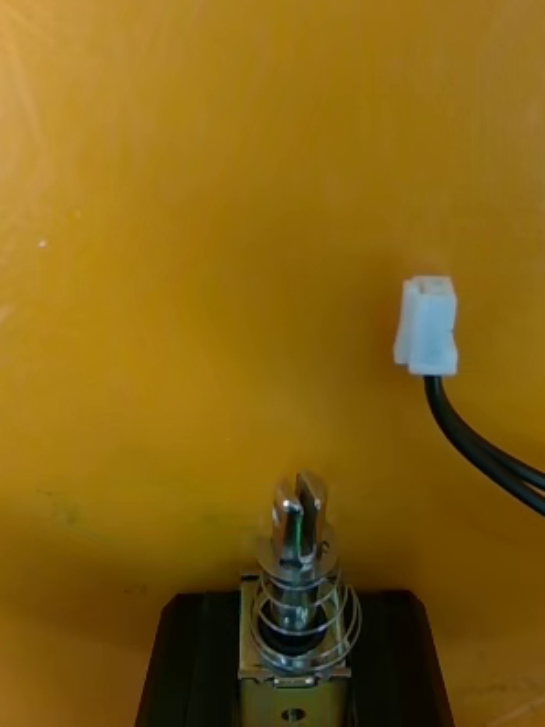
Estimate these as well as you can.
viewer distance to the point at (185, 245) (mm) ... 68
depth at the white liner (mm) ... no white liner in this image
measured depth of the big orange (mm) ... not in frame
